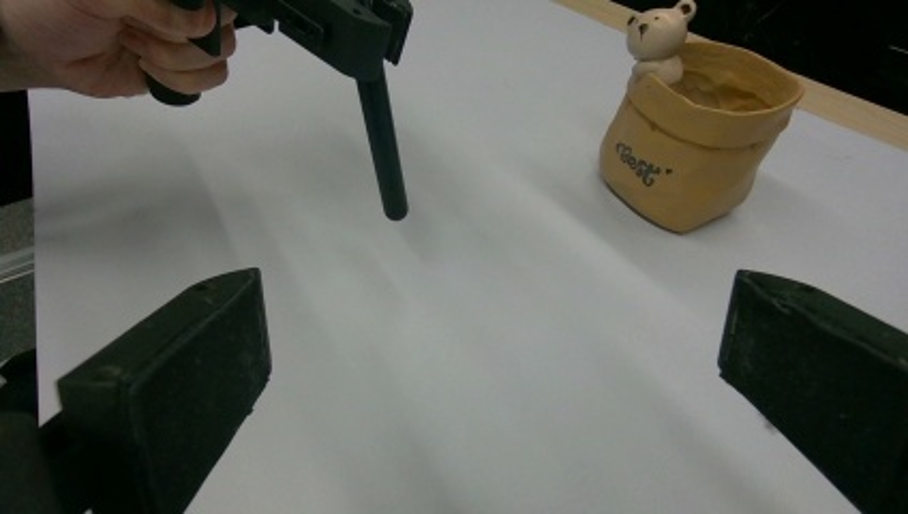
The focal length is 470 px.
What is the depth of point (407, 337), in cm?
21.9
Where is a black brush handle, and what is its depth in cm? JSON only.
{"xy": [384, 150], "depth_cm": 19.7}
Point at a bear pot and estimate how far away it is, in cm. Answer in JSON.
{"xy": [692, 138], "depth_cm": 22.0}
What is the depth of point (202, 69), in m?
0.22
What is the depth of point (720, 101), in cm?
26.1
